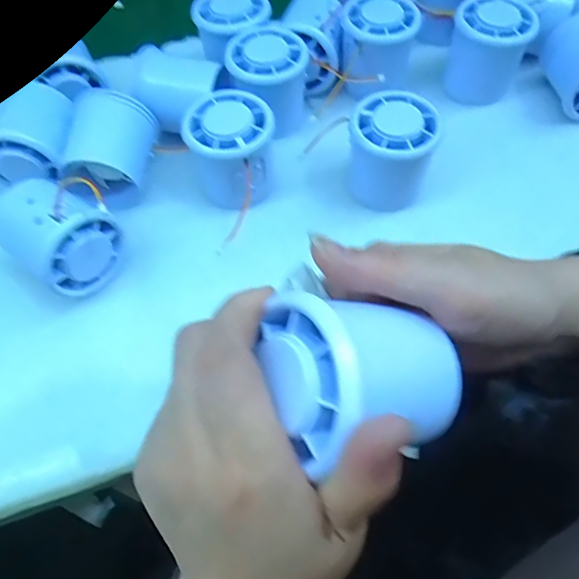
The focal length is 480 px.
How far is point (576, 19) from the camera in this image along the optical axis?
14.04 inches

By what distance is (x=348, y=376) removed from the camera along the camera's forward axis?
0.126m

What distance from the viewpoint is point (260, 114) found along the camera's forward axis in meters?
0.298

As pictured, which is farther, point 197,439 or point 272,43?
point 272,43

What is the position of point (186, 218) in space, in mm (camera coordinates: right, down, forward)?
(-70, -49, 323)

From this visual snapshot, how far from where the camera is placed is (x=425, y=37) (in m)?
0.399

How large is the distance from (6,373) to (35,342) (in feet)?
0.074

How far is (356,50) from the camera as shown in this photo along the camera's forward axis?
0.345 meters

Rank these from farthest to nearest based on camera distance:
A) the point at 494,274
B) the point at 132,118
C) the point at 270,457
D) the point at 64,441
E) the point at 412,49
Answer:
1. the point at 412,49
2. the point at 132,118
3. the point at 64,441
4. the point at 494,274
5. the point at 270,457

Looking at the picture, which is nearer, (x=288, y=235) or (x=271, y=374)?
(x=271, y=374)

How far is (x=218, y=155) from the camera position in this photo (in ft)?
0.937

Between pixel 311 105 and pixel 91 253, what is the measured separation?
0.211 meters

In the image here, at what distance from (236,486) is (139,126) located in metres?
0.267

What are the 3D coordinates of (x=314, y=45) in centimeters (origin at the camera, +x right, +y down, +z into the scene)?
(1.8, -17.6, 34.3)

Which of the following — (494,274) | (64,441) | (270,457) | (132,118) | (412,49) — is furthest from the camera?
(412,49)

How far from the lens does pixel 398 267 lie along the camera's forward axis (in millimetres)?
155

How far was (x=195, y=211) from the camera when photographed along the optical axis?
32.5cm

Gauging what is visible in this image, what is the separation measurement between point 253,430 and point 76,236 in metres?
0.188

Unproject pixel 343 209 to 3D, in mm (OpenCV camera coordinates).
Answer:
(38, -56, 334)

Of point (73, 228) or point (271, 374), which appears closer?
point (271, 374)

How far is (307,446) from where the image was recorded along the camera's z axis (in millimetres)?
136

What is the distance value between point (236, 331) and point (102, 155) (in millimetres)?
230

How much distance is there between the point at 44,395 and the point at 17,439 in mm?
26
